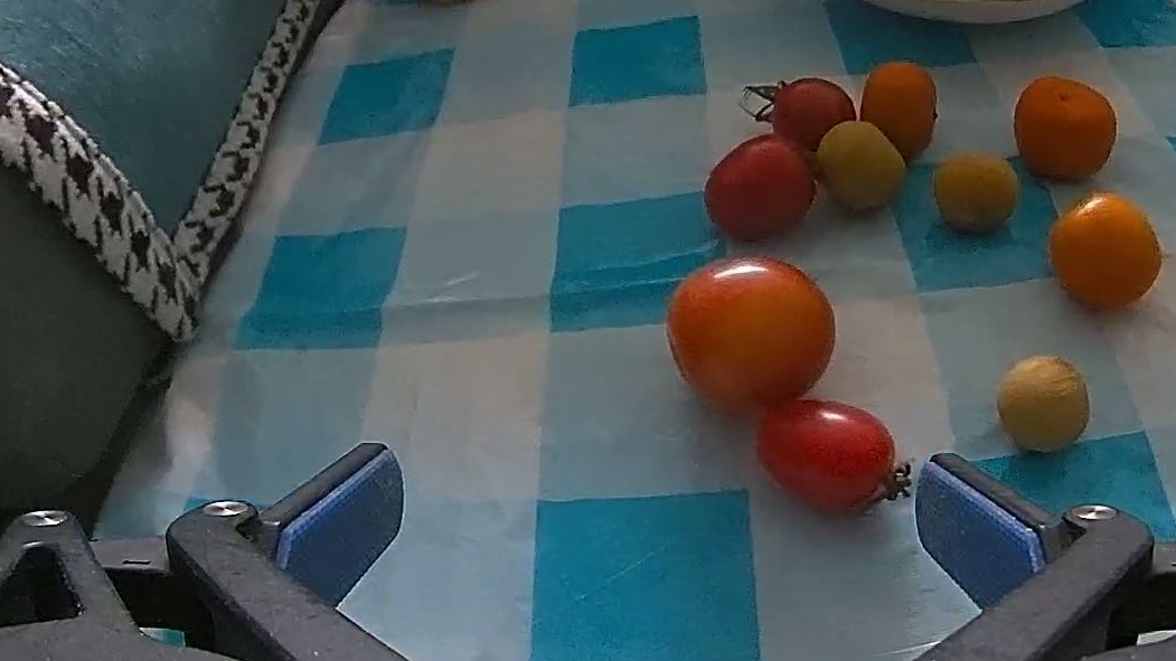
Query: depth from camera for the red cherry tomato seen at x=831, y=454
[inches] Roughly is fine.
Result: From the viewpoint of this photo, the red cherry tomato seen at x=831, y=454 is 7 in away.
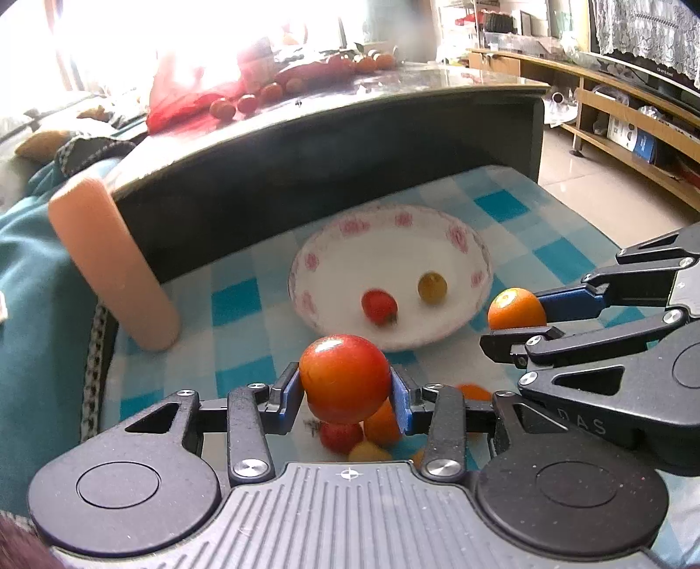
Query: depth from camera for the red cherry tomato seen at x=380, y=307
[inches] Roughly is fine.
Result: From the viewpoint of this photo, the red cherry tomato seen at x=380, y=307 is 10 in away.
